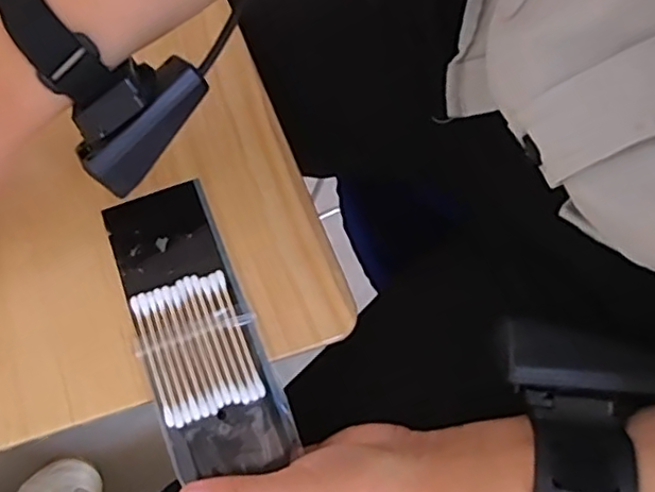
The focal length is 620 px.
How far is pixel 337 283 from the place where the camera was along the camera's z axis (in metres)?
0.35

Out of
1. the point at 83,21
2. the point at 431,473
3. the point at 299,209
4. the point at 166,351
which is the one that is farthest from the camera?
the point at 299,209

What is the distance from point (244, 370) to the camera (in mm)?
322

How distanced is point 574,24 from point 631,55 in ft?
0.06

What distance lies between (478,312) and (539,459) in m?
0.11

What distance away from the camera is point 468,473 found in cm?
28.7

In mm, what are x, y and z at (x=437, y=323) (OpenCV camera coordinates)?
(63, 47, 394)

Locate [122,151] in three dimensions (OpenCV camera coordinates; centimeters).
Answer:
(-9.7, -4.5, 28.3)

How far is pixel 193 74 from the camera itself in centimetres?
28.0

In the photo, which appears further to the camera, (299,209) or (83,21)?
(299,209)

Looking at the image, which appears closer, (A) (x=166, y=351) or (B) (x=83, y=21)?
(B) (x=83, y=21)

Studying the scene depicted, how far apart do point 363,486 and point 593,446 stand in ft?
0.32

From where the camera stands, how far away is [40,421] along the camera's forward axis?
296 millimetres

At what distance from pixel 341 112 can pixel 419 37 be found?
0.212 feet

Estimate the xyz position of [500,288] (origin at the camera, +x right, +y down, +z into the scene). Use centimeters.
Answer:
(9.5, 2.5, 38.8)

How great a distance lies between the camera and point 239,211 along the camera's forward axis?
0.36 m

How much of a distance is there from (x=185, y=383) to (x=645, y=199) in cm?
21.2

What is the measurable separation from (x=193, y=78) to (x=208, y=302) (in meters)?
0.12

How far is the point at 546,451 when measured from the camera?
291 mm

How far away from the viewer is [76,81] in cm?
26.3

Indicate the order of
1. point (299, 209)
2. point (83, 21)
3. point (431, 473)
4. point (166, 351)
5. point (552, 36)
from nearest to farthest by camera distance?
point (552, 36), point (83, 21), point (431, 473), point (166, 351), point (299, 209)

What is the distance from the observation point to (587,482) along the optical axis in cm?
27.9
